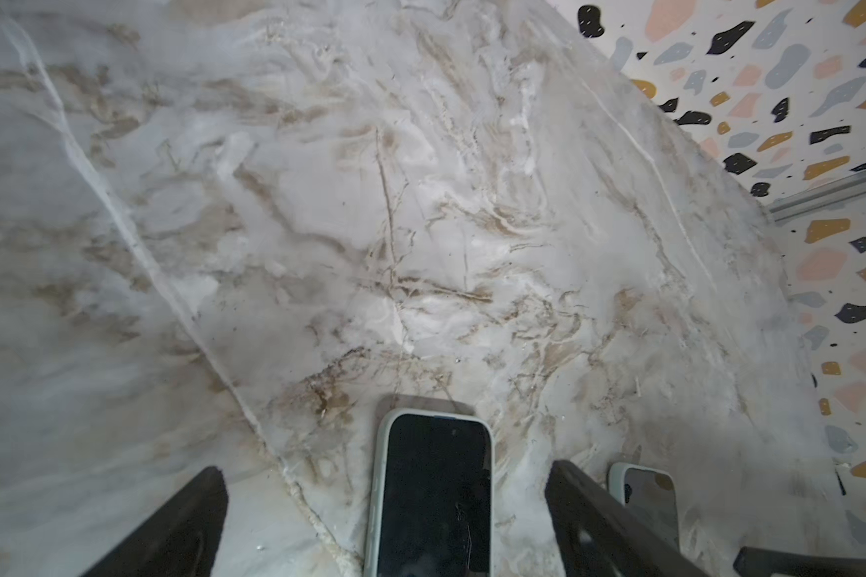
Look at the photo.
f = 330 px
To grasp the phone near x=432, y=489, the jaws have to slide right.
In the tool frame, the up-or-down offset from the tool line to the phone near x=432, y=489 is 8 cm down.
The phone near x=432, y=489 lies ahead of the gripper tips, along the gripper axis, by 5 cm.
